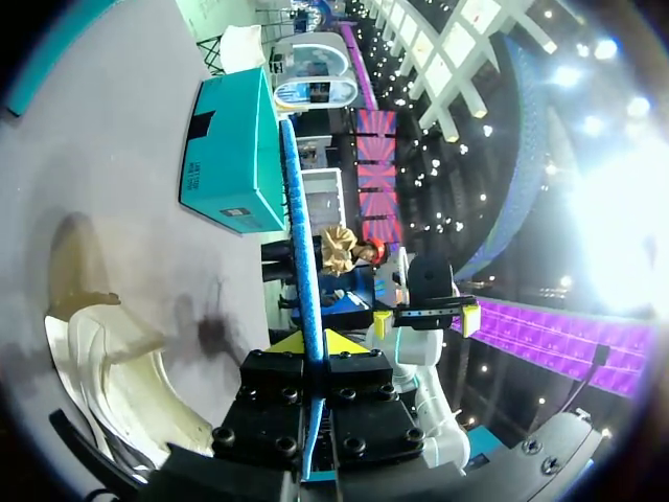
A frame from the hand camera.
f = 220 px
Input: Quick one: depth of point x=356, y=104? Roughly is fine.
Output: 6264 mm
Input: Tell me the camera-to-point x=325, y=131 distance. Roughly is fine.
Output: 6576 mm
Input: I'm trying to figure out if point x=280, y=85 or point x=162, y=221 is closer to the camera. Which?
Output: point x=162, y=221
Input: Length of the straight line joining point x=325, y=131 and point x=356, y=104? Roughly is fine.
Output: 1496 mm
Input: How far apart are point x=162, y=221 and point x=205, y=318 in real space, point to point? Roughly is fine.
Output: 208 mm
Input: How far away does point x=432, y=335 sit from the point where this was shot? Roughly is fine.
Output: 368 mm
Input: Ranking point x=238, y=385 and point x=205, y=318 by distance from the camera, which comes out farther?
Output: point x=238, y=385
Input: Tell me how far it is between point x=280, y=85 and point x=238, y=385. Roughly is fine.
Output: 6099 mm
